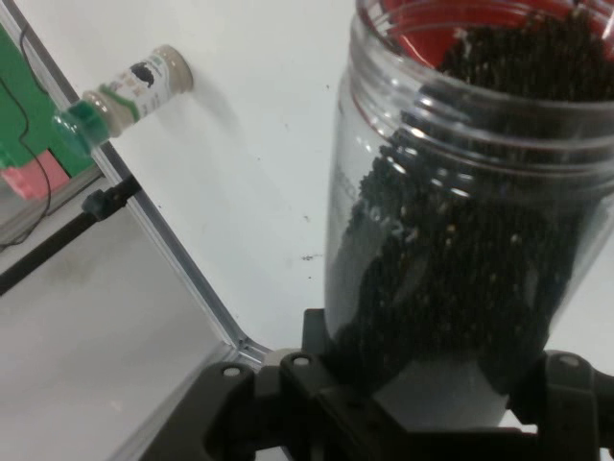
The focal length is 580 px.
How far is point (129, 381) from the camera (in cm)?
125.6
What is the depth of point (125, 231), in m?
1.84
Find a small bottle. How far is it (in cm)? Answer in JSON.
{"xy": [109, 109], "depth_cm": 42.0}
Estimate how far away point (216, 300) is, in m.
1.03
